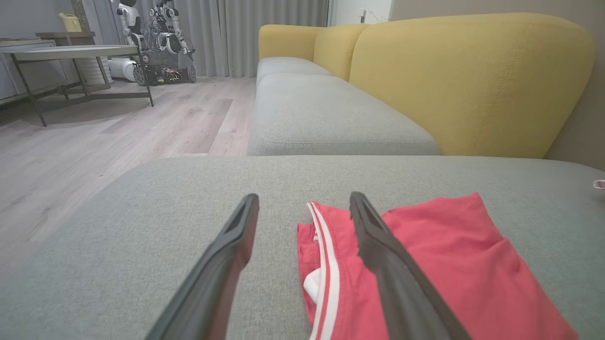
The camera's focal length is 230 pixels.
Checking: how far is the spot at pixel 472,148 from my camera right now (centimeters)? About 64.6 centimeters from the camera.
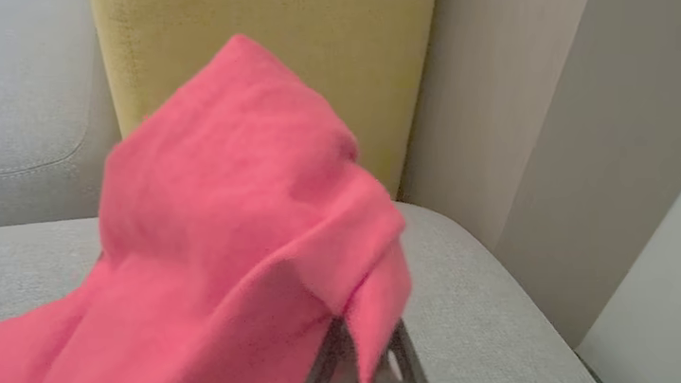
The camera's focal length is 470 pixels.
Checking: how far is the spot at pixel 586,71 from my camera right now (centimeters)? About 38.0 centimeters from the camera.
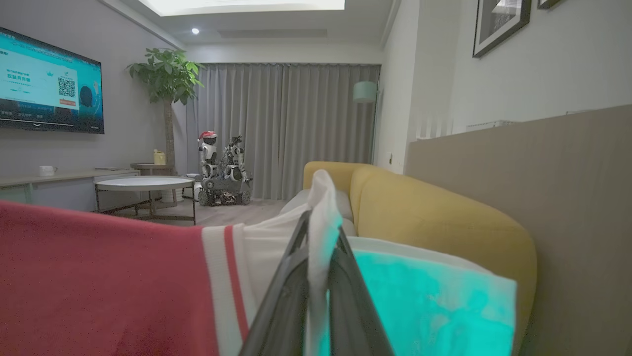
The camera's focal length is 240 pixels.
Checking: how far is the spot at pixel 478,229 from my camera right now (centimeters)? About 50.4 centimeters from the camera.
